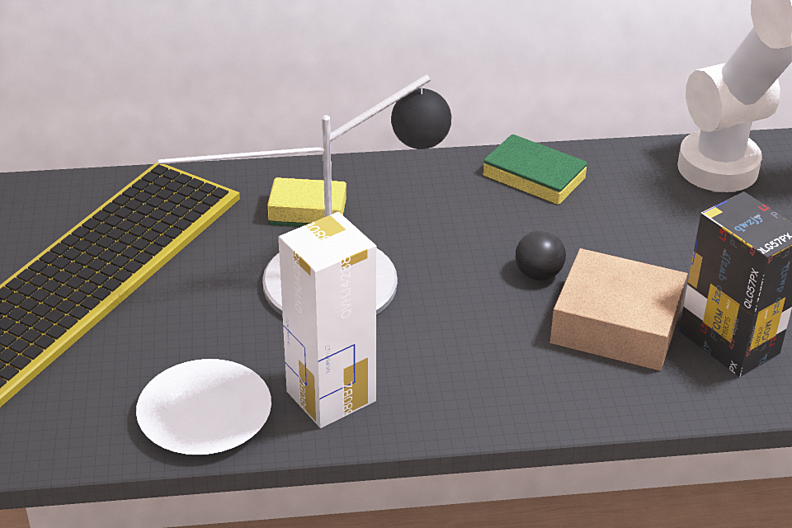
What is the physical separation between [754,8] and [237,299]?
67.9 centimetres

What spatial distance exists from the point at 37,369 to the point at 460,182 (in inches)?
23.38

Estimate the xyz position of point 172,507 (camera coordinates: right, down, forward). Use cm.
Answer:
(-40.3, 43.8, 247.3)

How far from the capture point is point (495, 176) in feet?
5.817

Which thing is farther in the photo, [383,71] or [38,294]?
[383,71]

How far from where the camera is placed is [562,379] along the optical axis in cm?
149.4

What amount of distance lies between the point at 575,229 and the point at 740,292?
0.299 m

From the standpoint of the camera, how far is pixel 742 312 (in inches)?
57.28

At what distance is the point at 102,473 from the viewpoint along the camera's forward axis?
1.382 metres

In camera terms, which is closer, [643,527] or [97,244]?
[97,244]

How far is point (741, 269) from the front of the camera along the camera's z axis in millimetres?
1432

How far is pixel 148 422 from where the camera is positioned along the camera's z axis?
4.657 feet

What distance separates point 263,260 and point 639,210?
0.477 m

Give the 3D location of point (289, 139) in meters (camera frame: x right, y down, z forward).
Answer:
(-0.155, -0.182, 2.003)

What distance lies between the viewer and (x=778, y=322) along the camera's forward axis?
1486mm

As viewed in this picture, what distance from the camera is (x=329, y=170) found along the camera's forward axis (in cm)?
150.5
